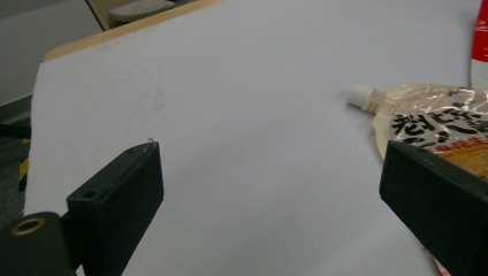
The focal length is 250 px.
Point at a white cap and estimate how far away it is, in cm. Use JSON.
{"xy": [366, 97], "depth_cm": 20.6}
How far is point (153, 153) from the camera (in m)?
0.088
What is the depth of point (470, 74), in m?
0.225
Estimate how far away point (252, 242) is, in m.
0.156
